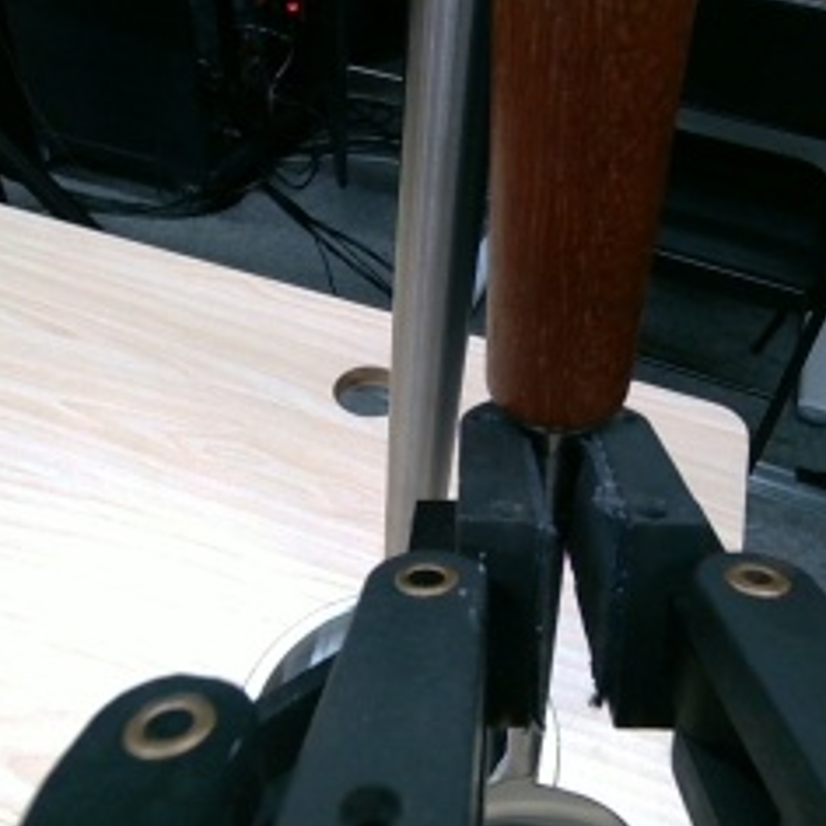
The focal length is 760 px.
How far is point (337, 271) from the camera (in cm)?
167.4
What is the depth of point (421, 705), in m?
0.058
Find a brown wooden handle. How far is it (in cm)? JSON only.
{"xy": [589, 47], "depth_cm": 7.2}
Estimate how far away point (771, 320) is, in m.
1.713
